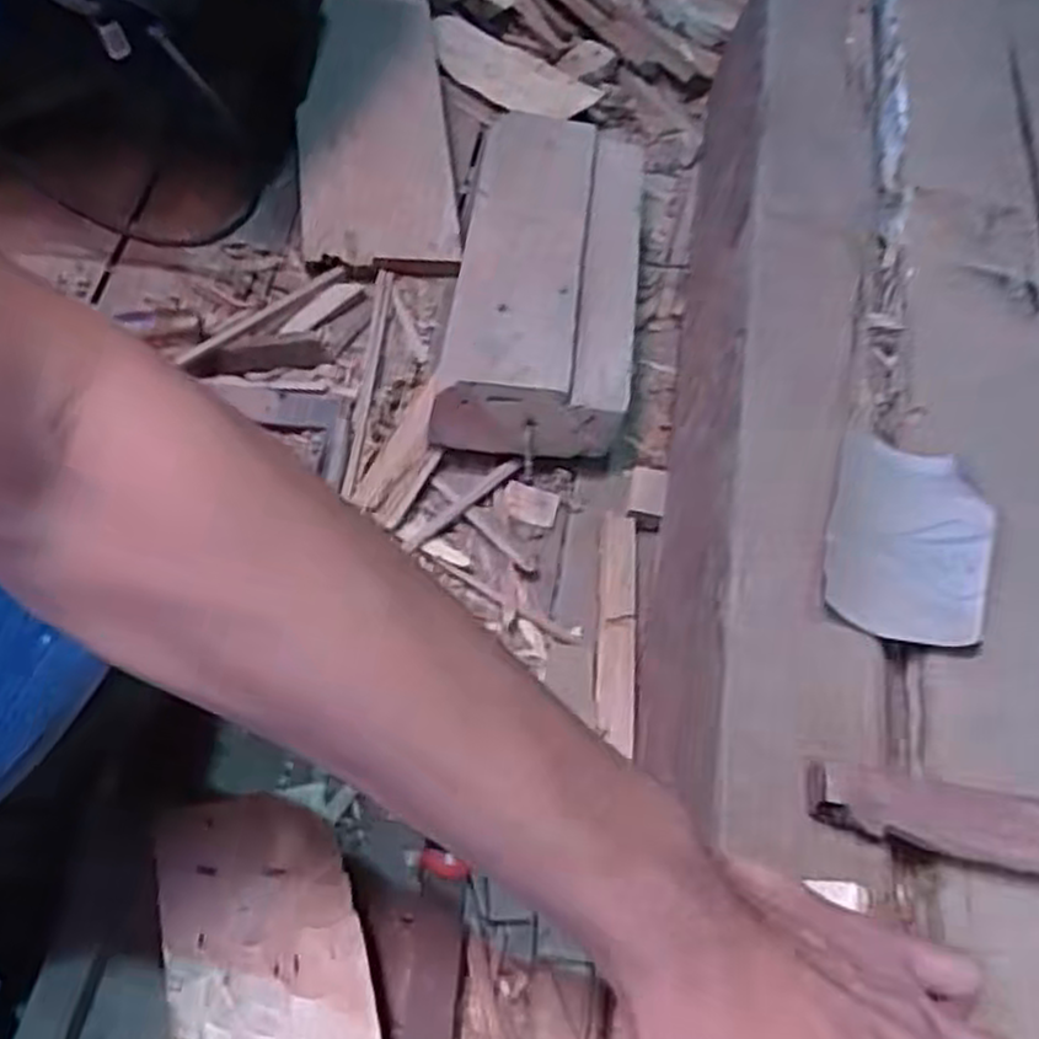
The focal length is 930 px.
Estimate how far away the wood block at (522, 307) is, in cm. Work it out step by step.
Edge pixels: (562, 121), (522, 455)
Actual size ≈ 20.7 cm
Apparent size = sqrt((562 - 522)^2 + (455 - 121)^2) = 336 px
Distance from the camera = focal length * actual size / apparent size = 930 * 20.7 / 336 = 57.3 cm
